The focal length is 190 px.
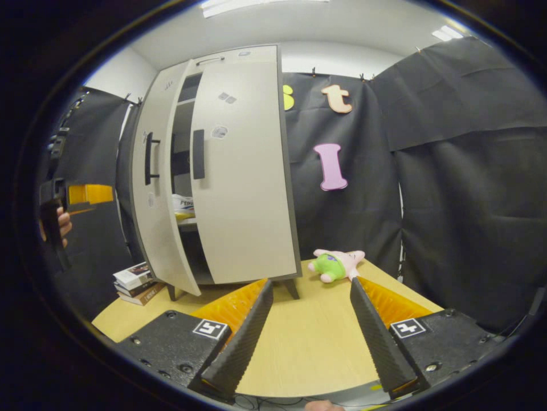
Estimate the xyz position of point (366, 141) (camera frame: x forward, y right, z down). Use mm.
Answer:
(978, 565, -466)

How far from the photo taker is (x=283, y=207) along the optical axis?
0.508 meters

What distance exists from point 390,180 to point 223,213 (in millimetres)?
1015

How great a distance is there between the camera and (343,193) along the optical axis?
1.008 m

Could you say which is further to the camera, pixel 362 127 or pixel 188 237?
pixel 362 127

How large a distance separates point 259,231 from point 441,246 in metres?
0.957

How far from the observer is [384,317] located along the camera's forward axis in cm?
7.1

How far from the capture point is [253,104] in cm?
45.7

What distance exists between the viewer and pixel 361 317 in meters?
0.091

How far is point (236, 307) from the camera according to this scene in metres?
0.100

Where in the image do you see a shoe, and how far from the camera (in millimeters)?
(183, 206), 498 millimeters

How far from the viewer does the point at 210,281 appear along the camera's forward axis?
0.482 metres

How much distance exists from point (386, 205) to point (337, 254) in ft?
1.903

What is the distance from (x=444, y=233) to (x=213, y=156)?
1099 millimetres

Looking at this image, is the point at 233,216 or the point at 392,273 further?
the point at 392,273

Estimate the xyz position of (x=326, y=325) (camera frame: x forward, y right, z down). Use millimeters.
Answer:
(360, 120, 353)

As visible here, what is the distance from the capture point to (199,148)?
0.407 meters

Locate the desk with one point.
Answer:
(306, 354)

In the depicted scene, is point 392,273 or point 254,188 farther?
point 392,273
